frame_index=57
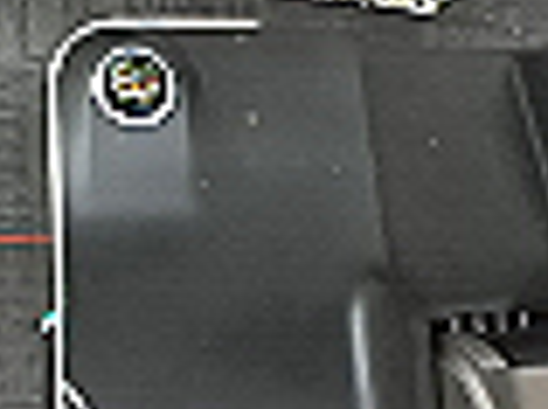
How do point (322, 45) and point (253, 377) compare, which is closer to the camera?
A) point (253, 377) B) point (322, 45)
A
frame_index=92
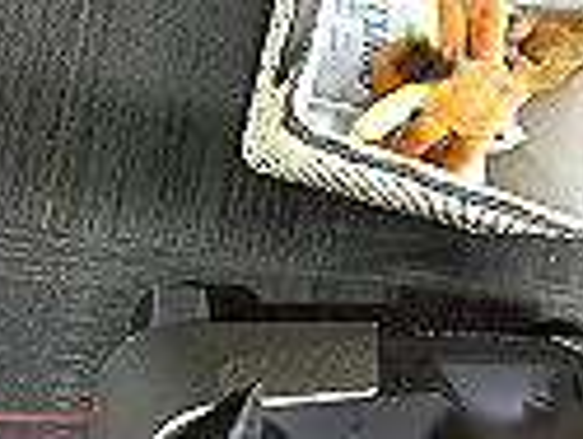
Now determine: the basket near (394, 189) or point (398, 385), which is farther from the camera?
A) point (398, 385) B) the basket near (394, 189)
B
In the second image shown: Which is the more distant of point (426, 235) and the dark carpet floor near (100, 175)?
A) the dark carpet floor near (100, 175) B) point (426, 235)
B
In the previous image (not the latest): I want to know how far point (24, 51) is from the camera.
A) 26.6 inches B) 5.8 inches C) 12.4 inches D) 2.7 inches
A
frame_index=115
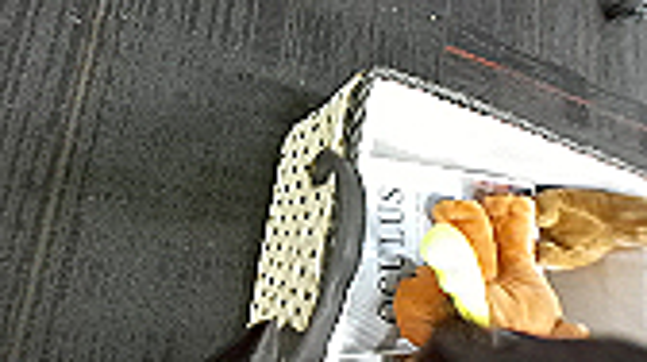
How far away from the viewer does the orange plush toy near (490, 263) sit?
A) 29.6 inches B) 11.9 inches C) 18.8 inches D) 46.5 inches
B
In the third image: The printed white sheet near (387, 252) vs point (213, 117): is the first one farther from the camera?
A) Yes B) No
B
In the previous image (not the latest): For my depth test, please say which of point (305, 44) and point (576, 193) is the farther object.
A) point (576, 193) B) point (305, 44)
A
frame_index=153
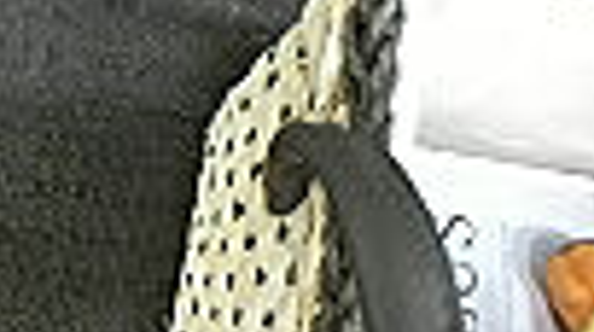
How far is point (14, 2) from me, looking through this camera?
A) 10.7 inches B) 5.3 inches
A
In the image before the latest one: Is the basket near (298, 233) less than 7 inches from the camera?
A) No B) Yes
A
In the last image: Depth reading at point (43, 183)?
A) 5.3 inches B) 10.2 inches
B
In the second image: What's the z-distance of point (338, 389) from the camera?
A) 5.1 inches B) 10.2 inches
B
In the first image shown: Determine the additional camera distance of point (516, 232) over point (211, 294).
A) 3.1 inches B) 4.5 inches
B
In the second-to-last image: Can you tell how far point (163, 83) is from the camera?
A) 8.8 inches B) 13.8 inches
B
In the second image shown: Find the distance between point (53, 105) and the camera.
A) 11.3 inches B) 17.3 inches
B
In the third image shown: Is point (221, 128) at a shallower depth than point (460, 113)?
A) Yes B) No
B
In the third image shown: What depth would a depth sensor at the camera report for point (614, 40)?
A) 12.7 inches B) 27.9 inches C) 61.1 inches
B
